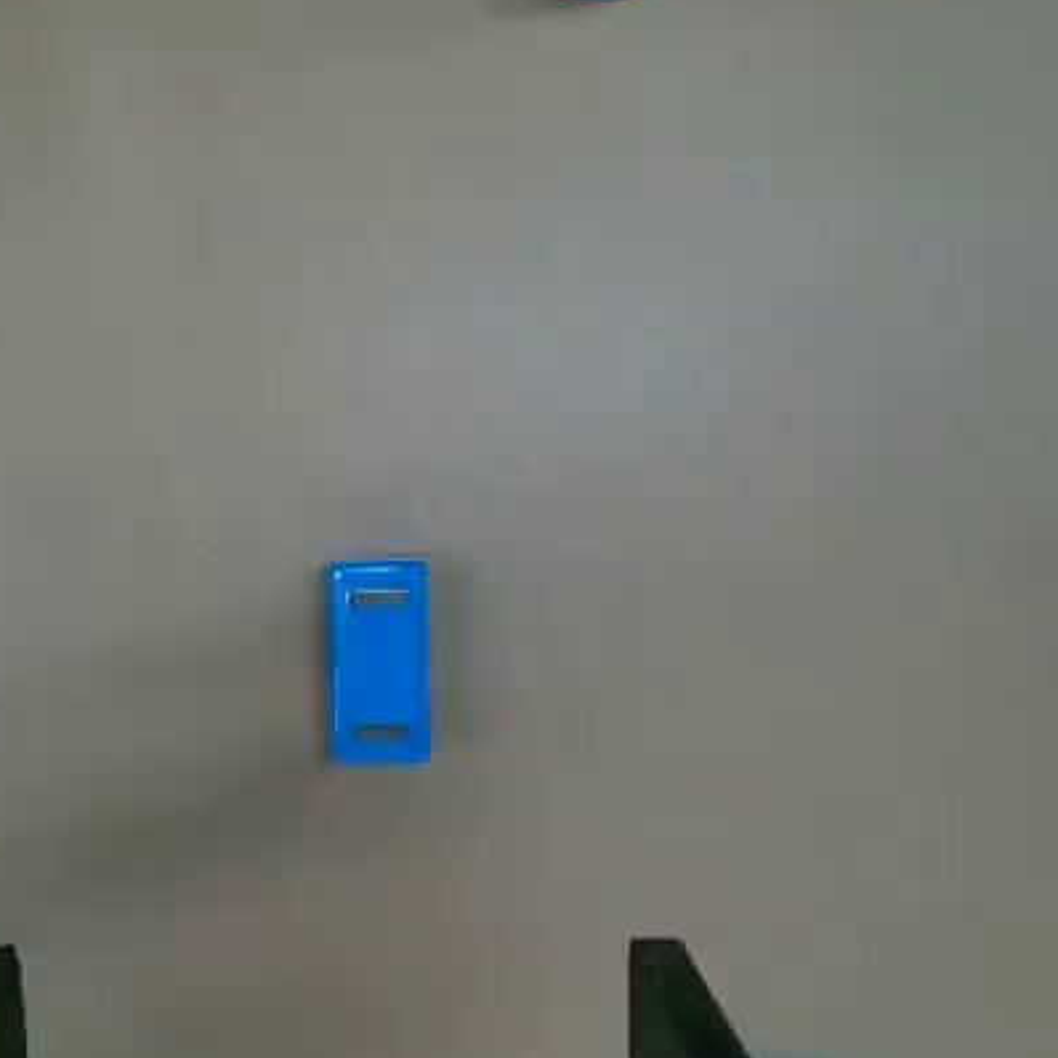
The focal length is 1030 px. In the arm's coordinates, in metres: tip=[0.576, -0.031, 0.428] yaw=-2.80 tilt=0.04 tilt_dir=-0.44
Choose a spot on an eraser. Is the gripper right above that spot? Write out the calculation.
Eraser: pixel (381, 657)
Where the gripper would land: (398, 626)
Gap right in the picture ≈ -0.009 m
Gap up in the picture ≈ -0.017 m
Picture right, in the arm's axes = (cos(yaw), sin(yaw)) = (cos(-2.80), sin(-2.80)) = (-0.942, -0.335)
Picture up, in the arm's axes = (-sin(yaw), cos(yaw)) = (0.335, -0.942)
Move = gap right × picture right + gap up × picture up = -0.009 × (-0.942, -0.335) + (-0.017) × (0.335, -0.942) = (0.003, 0.019) m
Goal = tip + move = (0.576, -0.031) + (0.003, 0.019) = (0.579, -0.012) m
Length of the move = √(0.003² + 0.019²) = 0.019 m
Lined up (within 0.02 m)? 0.019 < 0.02, so yes
